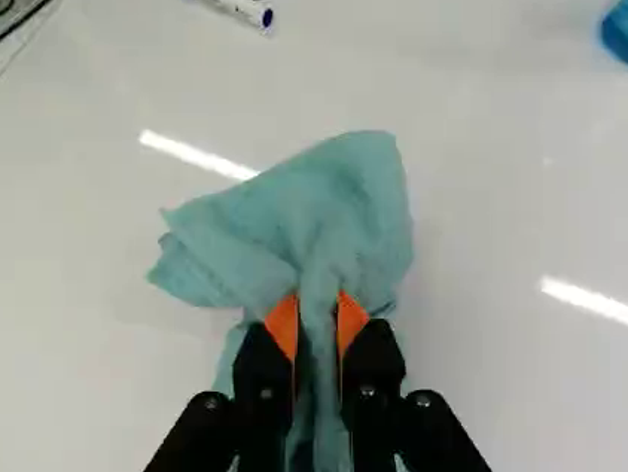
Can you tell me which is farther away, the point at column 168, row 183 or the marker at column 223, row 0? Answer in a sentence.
Of the pair the point at column 168, row 183 and the marker at column 223, row 0, the one farther out is the marker at column 223, row 0.
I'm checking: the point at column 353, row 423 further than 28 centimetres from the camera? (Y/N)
N
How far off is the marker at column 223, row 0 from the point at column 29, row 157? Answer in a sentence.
The distance of the point at column 29, row 157 from the marker at column 223, row 0 is about 23.1 centimetres.
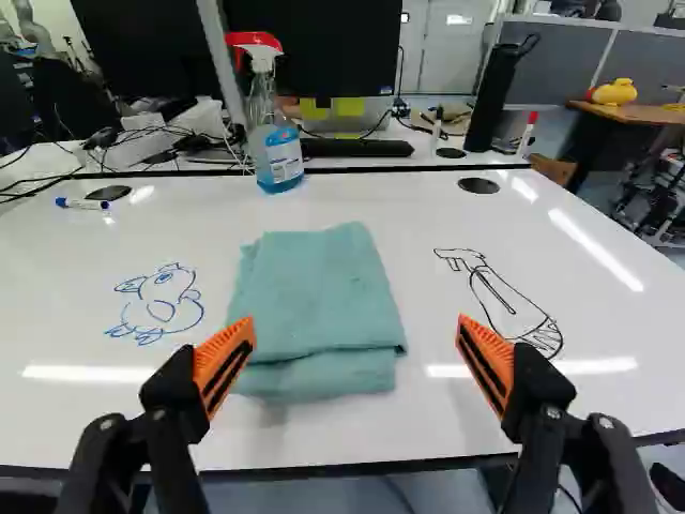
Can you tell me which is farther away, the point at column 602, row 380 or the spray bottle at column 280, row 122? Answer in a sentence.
Of the pair the point at column 602, row 380 and the spray bottle at column 280, row 122, the one farther out is the spray bottle at column 280, row 122.
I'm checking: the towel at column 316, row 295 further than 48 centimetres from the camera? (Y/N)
N
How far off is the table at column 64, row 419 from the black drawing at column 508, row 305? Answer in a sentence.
The distance of the black drawing at column 508, row 305 from the table at column 64, row 419 is about 45.9 centimetres.
